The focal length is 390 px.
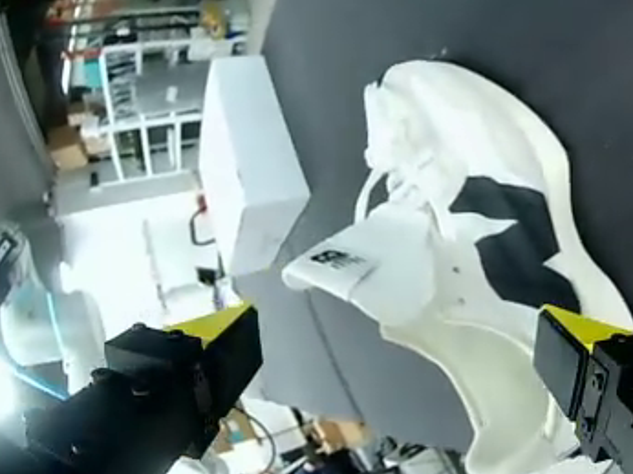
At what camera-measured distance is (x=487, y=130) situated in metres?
0.201

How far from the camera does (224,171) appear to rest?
25.08 inches

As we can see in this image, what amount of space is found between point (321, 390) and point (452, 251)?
720 mm

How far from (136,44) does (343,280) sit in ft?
11.768

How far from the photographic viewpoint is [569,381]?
78 mm

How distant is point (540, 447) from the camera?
15.3cm

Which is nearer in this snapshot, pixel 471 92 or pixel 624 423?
pixel 624 423

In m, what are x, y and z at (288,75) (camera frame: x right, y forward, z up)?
(-0.051, 0.562, 0.244)

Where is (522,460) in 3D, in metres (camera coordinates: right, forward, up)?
(0.095, 0.154, -0.120)

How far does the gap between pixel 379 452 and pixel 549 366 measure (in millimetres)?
2454

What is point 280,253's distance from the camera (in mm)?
786

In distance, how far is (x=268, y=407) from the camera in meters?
4.359

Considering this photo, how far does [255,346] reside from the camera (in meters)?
0.119

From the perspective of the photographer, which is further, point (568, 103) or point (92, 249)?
point (92, 249)

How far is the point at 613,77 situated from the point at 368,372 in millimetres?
501

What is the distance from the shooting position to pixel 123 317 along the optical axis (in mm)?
4434

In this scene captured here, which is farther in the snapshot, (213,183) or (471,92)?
(213,183)

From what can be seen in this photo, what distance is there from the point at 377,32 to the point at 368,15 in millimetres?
26

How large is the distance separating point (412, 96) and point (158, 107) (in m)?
3.663

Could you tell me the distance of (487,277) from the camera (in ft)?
0.574

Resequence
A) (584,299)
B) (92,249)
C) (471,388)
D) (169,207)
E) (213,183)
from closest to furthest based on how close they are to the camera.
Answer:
(584,299) < (471,388) < (213,183) < (92,249) < (169,207)

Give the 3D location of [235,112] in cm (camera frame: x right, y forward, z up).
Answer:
(-13.4, 58.4, 19.0)

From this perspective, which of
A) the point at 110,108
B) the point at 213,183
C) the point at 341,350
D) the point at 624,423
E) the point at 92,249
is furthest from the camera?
the point at 92,249
